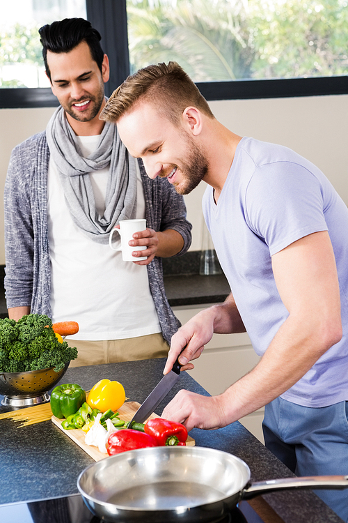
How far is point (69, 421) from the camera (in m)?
1.05
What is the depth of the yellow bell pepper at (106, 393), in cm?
109.8
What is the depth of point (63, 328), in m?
1.31
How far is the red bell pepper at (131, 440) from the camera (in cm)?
89.3
